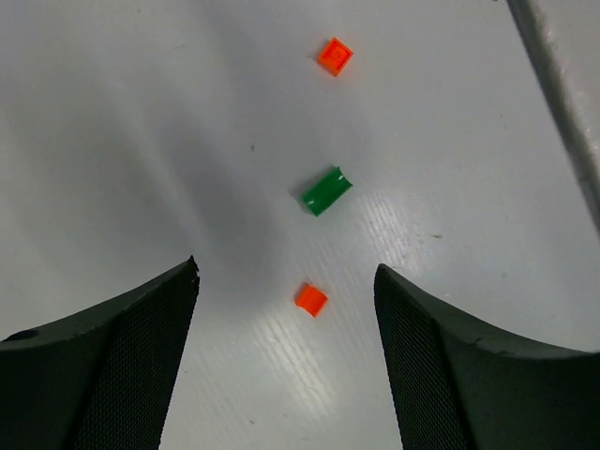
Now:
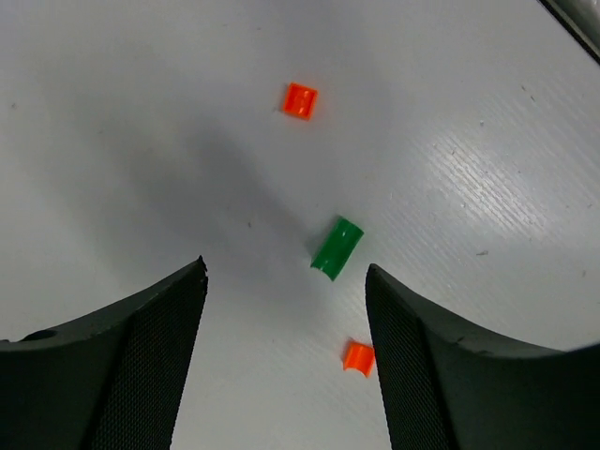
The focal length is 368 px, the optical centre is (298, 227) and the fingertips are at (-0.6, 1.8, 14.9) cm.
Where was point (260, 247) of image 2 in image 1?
[255, 172]
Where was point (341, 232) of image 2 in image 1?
[335, 179]
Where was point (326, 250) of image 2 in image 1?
[313, 193]
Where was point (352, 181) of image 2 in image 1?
[353, 140]
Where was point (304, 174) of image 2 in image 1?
[316, 121]
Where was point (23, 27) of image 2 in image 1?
out of view
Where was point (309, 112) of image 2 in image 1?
[339, 70]
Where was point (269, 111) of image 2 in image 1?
[305, 55]
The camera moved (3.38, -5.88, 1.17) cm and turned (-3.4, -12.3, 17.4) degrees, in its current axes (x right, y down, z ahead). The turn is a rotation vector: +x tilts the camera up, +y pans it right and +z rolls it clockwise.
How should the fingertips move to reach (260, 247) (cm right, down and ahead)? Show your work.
Same point in image 1: (255, 172)
Lens distortion: small
Corrected for the turn = (255, 172) rotated by (3.4, 12.3, -17.4) degrees = (315, 154)
Parallax in y = 154 - 247 = -93 px
Pixels from centre = 154 - 227 = -73 px
Depth = (focal length * move down - pixels from centre * move ahead) / parallax = (368 * (-5.88) - (-73) * 1.17) / (-93) = (-2163.84 - (-85.41)) / (-93) = -2078.43 / (-93) = 22.3 cm
Right of the camera = (x - centre x) * depth / focal length = (260 - 298) * 22.3 / 368 = -2.3 cm
Down from the camera = (y - centre y) * depth / focal length = (247 - 227) * 22.3 / 368 = 1.2 cm
Offset = (right, down, depth) - fingertips = (-2.3, 1.2, 22.3) - (-0.6, 1.8, 14.9) = (-1.7, -0.6, 7.4) cm
Between the fingers? no
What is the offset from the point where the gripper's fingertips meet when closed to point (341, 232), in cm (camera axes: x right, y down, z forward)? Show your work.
Same point in image 1: (335, 179)
Lens distortion: small
Corrected for the turn = (335, 179) rotated by (3.4, 12.3, -17.4) degrees = (397, 133)
Parallax in y = 133 - 232 = -99 px
Pixels from centre = 133 - 227 = -94 px
Depth = (focal length * move down - pixels from centre * move ahead) / parallax = (368 * (-5.88) - (-94) * 1.17) / (-99) = (-2163.84 - (-109.98)) / (-99) = -2053.86 / (-99) = 20.7 cm
Right of the camera = (x - centre x) * depth / focal length = (341 - 298) * 20.7 / 368 = 2.4 cm
Down from the camera = (y - centre y) * depth / focal length = (232 - 227) * 20.7 / 368 = 0.3 cm
Offset = (right, down, depth) - fingertips = (2.4, 0.3, 20.7) - (-0.6, 1.8, 14.9) = (3.0, -1.5, 5.8) cm
Between the fingers? no
